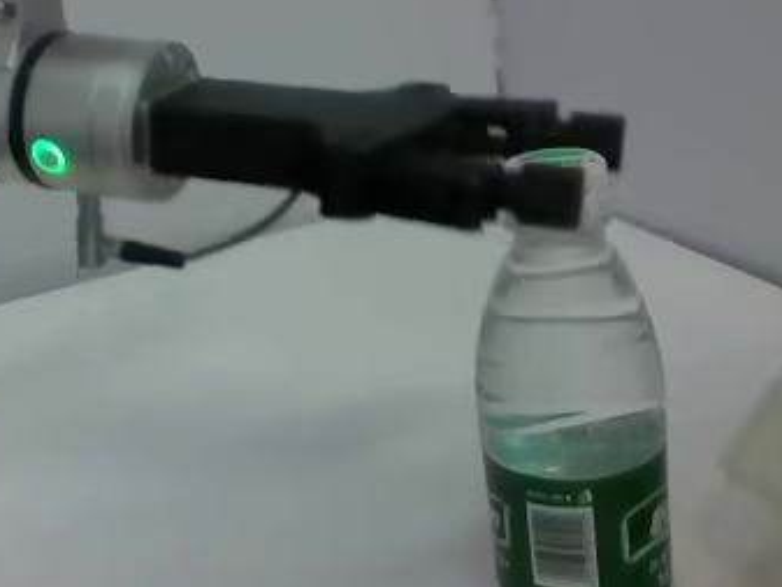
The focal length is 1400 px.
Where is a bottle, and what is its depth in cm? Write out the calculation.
Pixel: (571, 441)
Opposite edges: (479, 420), (665, 410)
Size in pixels = sqrt((665 - 479)**2 + (420 - 410)**2) = 186 px
Physical size ~ 5.8 cm
Depth = focal length * physical size / size in pixels = 1400 * 5.8 / 186 = 43.7 cm
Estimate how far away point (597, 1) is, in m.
0.847
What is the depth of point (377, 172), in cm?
44.5
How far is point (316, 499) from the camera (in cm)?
61.9
